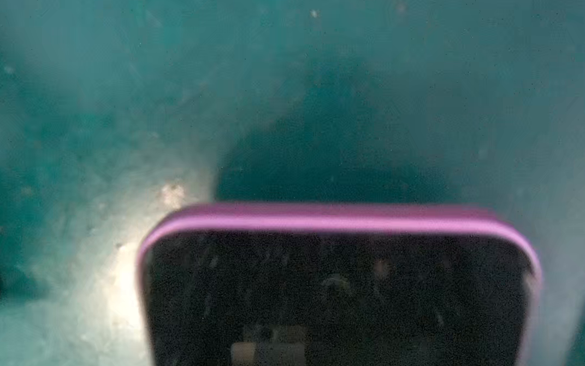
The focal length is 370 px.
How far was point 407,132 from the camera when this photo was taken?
7.9 centimetres

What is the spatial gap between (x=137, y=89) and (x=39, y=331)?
6.4 centimetres

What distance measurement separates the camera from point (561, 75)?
7.4cm

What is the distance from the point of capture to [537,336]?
0.281 feet

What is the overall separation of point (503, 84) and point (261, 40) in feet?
0.169

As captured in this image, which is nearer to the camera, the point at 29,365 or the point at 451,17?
the point at 451,17

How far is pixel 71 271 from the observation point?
3.66 inches

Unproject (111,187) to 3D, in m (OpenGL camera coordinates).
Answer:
(-0.041, -0.001, -0.088)

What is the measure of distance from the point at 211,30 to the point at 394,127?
43 mm

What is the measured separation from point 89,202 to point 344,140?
0.060 meters

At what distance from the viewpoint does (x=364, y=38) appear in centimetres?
7.7

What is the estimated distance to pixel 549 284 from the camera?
83 millimetres

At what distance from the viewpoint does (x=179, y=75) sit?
0.082 m

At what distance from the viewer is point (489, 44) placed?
0.075 m

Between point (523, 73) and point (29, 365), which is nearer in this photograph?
point (523, 73)

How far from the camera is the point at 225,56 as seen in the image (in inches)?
3.15

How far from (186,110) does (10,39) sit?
3.9cm

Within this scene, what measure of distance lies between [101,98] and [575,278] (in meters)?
0.115

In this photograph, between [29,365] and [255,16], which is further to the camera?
[29,365]

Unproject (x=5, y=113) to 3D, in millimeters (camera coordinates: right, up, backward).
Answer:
(-62, 14, -87)

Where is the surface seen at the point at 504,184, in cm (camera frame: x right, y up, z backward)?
(4.8, 0.0, -8.0)
